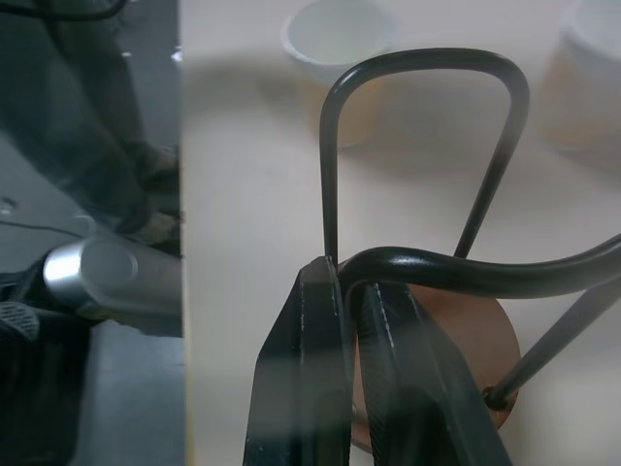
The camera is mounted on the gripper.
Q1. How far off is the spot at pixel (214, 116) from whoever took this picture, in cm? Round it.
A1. 33 cm

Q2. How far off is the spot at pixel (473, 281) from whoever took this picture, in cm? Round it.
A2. 7 cm

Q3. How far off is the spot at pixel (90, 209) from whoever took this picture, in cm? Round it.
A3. 92 cm

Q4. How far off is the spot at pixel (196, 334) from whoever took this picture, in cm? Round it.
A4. 25 cm

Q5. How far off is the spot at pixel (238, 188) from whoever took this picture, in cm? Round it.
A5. 30 cm

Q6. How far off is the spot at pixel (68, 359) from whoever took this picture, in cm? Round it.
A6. 33 cm

